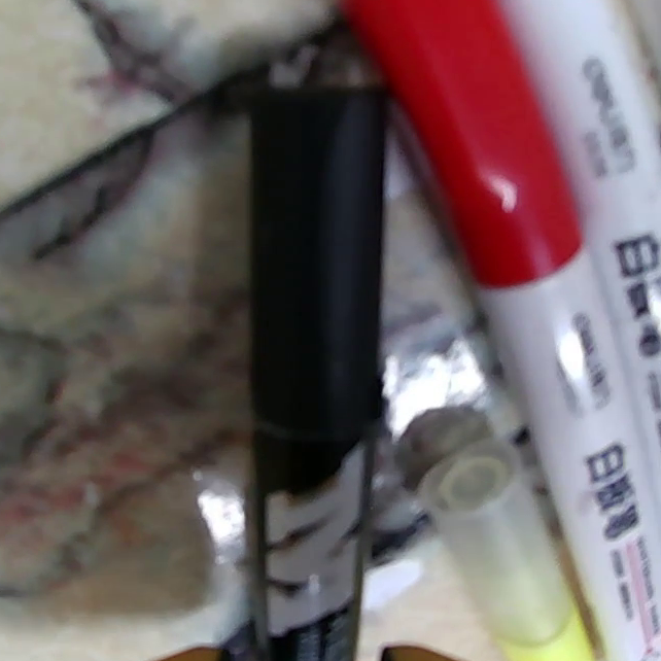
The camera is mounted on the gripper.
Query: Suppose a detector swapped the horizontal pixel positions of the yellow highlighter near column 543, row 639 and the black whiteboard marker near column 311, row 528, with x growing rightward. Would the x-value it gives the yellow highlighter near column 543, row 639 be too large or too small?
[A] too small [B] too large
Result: A
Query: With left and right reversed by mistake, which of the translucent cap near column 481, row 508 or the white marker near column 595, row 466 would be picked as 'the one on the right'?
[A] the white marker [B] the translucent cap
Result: B
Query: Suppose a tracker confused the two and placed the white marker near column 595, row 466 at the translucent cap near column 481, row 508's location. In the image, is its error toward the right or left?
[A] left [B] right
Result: A
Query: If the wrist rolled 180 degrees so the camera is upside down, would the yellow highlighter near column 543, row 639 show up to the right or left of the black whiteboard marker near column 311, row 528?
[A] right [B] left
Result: B
